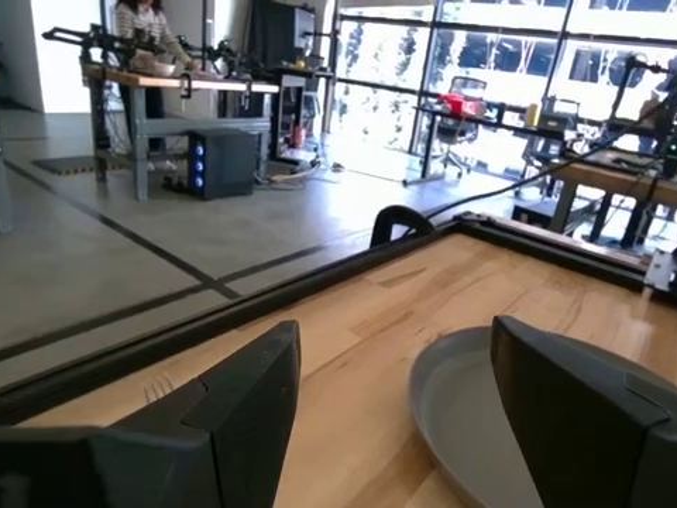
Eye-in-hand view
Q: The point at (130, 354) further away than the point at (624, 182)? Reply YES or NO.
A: NO.
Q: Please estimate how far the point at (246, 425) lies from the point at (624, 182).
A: About 162.3 cm.
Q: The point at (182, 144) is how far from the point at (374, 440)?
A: About 381.5 cm.
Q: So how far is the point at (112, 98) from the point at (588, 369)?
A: About 409.8 cm.
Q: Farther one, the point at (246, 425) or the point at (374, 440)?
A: The point at (374, 440).
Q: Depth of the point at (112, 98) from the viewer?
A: About 355.7 cm.
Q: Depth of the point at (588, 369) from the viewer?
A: About 7.5 cm.
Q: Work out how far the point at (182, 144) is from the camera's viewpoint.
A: About 376.9 cm.
